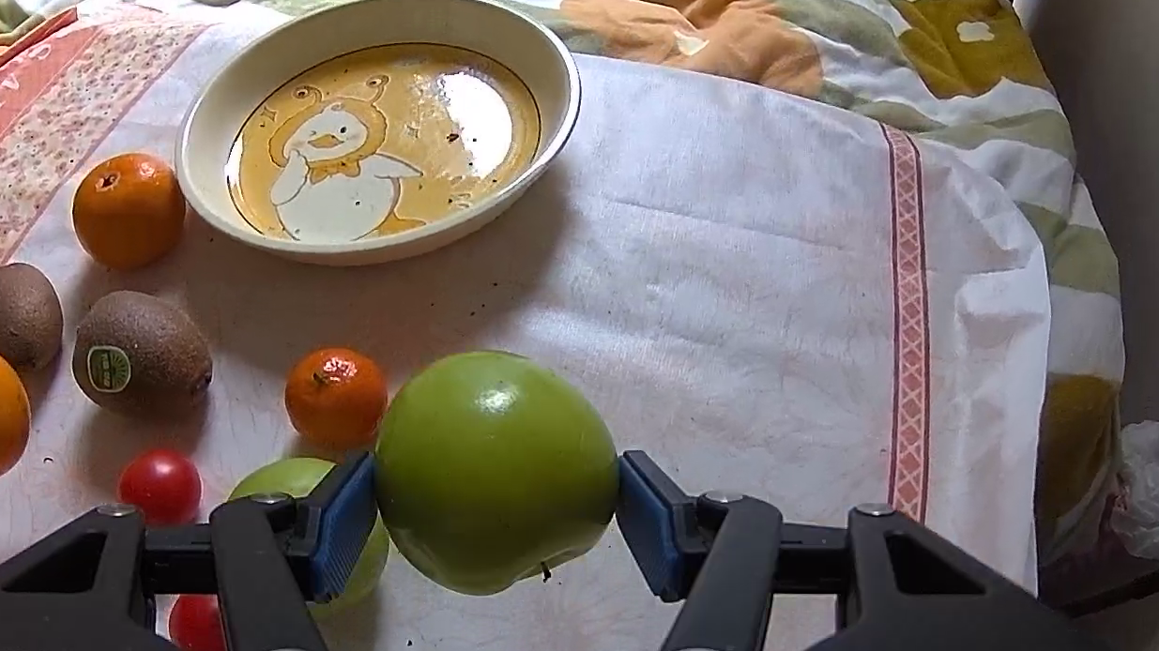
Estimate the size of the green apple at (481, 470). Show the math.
True size ~ 4.5 cm
Edges: (382, 516), (599, 416)
Size in the image = sqrt((599 - 382)**2 + (516 - 416)**2) = 239 px
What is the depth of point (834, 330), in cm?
27.0
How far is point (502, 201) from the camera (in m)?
0.279
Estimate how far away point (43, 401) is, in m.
0.278
